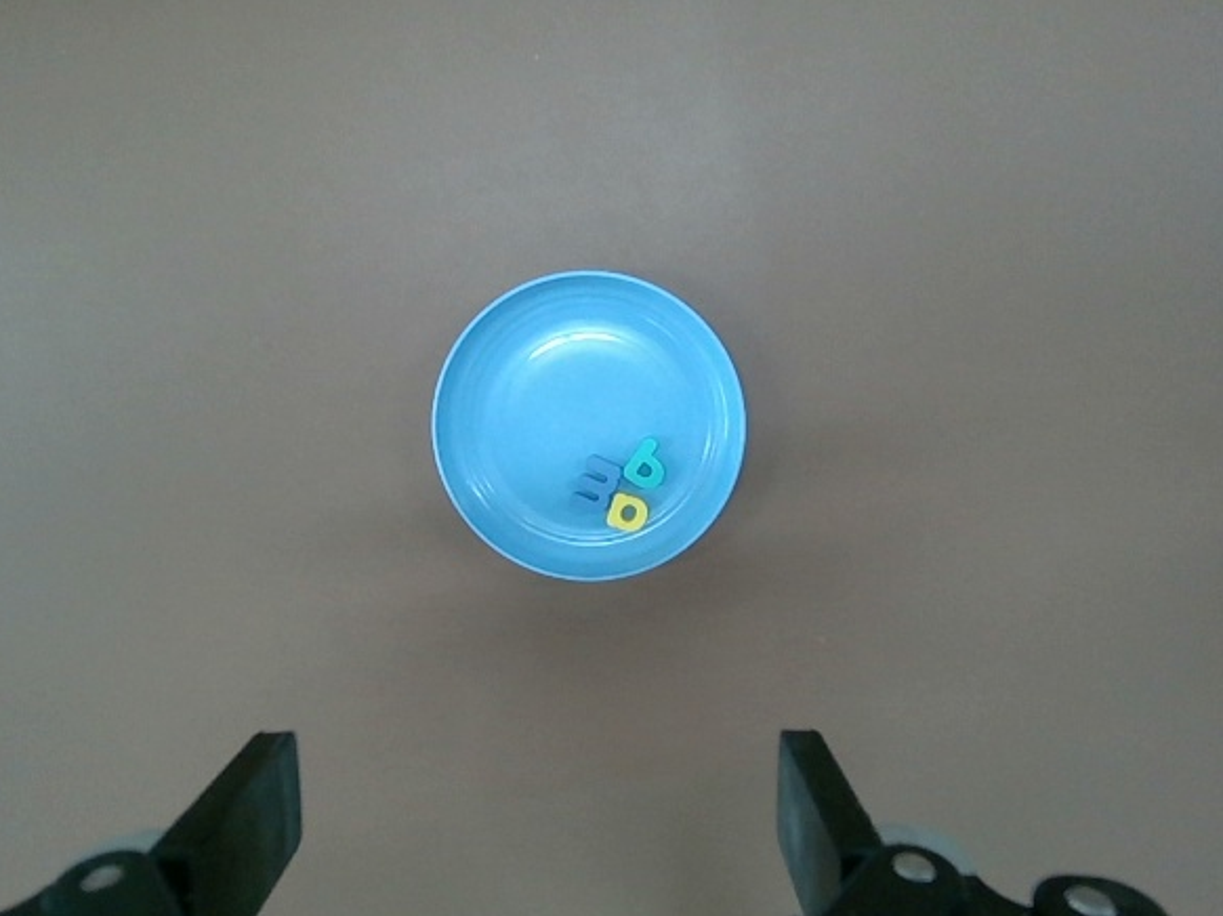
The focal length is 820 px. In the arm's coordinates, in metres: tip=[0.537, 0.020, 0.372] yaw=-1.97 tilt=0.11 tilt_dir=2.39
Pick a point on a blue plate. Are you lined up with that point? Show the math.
Blue plate: pixel (583, 370)
Going straight down, the gripper lands at: (600, 425)
Error right in the image ~ -0.011 m
Error up in the image ~ 0.037 m
Image right, in the arm's axes = (cos(yaw), sin(yaw)) = (cos(-1.97), sin(-1.97)) = (-0.389, -0.921)
Image up, in the arm's axes = (-sin(yaw), cos(yaw)) = (0.921, -0.389)
Move = error right * image right + error up * image up = -0.011 * (-0.389, -0.921) + 0.037 * (0.921, -0.389) = (0.038, -0.004) m
Goal = tip + move = (0.537, 0.020) + (0.038, -0.004) = (0.575, 0.016) m
Length of the move = sqrt(0.038**2 + (-0.004)**2) = 0.038 m
Lined up (within 0.02 m)? 0.038 >= 0.02, so no
